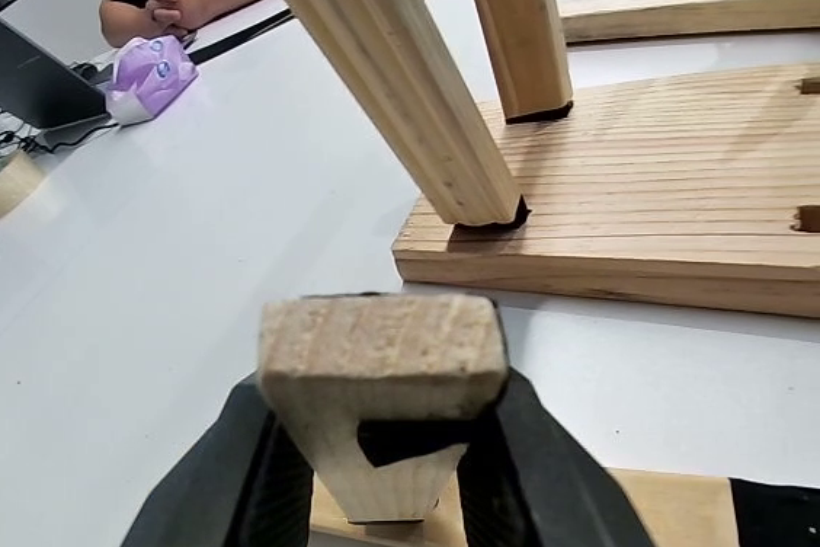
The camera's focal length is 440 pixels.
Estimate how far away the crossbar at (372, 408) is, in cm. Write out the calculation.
True span: about 3.0 cm
Edges: (272, 408), (484, 408)
Span in pixels = 484 - 272 = 212 px
Distance = focal length * true span / span in pixels = 440 * 3.0 / 212 = 6.2 cm
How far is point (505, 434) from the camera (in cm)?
6.5
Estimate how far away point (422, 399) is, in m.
0.060
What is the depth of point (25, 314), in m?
0.426
